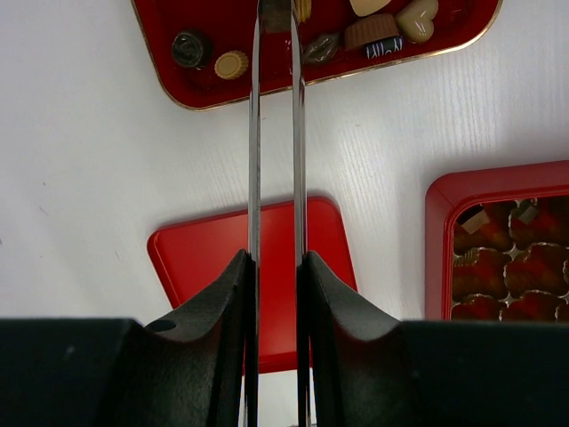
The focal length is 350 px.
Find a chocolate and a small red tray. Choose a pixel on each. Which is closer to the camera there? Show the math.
Chocolate: at (192, 48), depth ≈ 25.0 cm
Small red tray: at (190, 253), depth ≈ 33.9 cm
Compare the depths: 25.0 < 33.9
Closer to the camera: chocolate
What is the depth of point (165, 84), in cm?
26.0
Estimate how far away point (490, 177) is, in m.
0.262
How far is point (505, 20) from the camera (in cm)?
23.8
